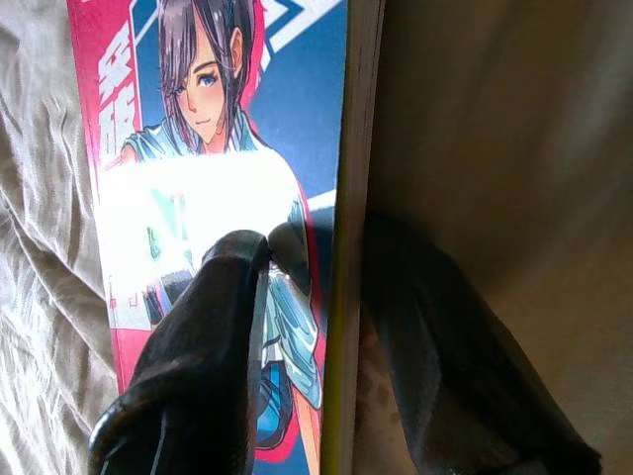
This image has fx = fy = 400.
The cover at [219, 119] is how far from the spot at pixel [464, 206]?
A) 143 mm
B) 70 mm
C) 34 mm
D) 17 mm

B

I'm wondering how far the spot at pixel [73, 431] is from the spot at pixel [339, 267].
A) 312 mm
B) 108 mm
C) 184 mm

A

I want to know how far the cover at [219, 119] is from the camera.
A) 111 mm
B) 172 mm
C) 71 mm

A

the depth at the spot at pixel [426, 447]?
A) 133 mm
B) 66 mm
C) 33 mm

B

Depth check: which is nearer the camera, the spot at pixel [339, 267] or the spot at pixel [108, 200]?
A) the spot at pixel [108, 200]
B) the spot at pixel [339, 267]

B

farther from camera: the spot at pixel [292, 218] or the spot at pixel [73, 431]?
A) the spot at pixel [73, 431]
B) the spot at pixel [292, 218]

A

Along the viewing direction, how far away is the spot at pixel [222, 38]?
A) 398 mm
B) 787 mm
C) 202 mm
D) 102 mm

D

